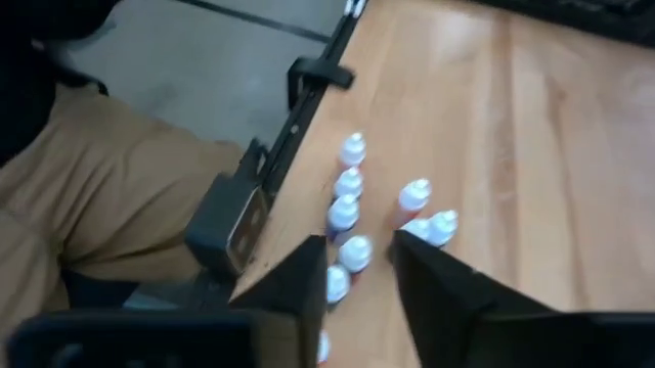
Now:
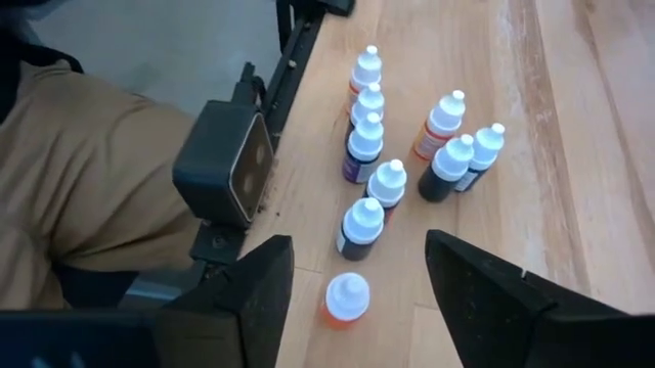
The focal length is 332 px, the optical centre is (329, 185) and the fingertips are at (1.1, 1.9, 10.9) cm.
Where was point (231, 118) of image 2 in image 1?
[234, 193]
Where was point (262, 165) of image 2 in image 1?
[256, 224]
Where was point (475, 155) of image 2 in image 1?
[430, 236]
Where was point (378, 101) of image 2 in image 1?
[355, 182]
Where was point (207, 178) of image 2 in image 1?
[210, 242]
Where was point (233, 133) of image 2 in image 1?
[234, 206]
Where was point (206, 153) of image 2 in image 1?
[211, 222]
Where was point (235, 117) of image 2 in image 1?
[237, 192]
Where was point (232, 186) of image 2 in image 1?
[229, 250]
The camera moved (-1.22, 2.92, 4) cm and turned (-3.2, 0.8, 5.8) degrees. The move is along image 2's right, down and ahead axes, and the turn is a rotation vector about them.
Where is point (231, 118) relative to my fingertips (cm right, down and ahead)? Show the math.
Match in image 1: (234, 193)
Lens distortion: small
Corrected for the turn = (234, 193) rotated by (3.2, -0.8, -5.8) degrees = (229, 184)
Disparity in y = 184 − 118 = 66 px
Pixels from centre = 184 − 185 = -1 px
Depth = (focal length × move down − pixels from centre × move ahead) ÷ disparity = (332 × 2.92 − (-1) × 4) ÷ 66 = (969.44 − (-4)) ÷ 66 = 973.44 ÷ 66 = 14.7 cm
Right of the camera = (x − centre x) × depth ÷ focal length = (231 − 329) × 14.7 ÷ 332 = -4.3 cm
Down from the camera = (y − centre y) × depth ÷ focal length = (118 − 185) × 14.7 ÷ 332 = -3.0 cm
Offset = (right, down, depth) − fingertips = (-4.3, -3.0, 14.7) − (1.1, 1.9, 10.9) = (-5.4, -4.9, 3.8) cm
Between the fingers? no
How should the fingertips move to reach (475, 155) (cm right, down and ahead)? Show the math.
Match in image 1: (430, 236)
Lens distortion: small
Corrected for the turn = (430, 236) rotated by (3.2, -0.8, -5.8) degrees = (428, 207)
Disparity in y = 207 − 155 = 52 px
Pixels from centre = 207 − 185 = 22 px
Depth = (focal length × move down − pixels from centre × move ahead) ÷ disparity = (332 × 2.92 − 22 × 4) ÷ 52 = (969.44 − 88) ÷ 52 = 881.44 ÷ 52 = 17.0 cm
Right of the camera = (x − centre x) × depth ÷ focal length = (475 − 329) × 17.0 ÷ 332 = 7.5 cm
Down from the camera = (y − centre y) × depth ÷ focal length = (155 − 185) × 17.0 ÷ 332 = -1.5 cm
Offset = (right, down, depth) − fingertips = (7.5, -1.5, 17.0) − (1.1, 1.9, 10.9) = (6.4, -3.4, 6.1) cm
Between the fingers? no
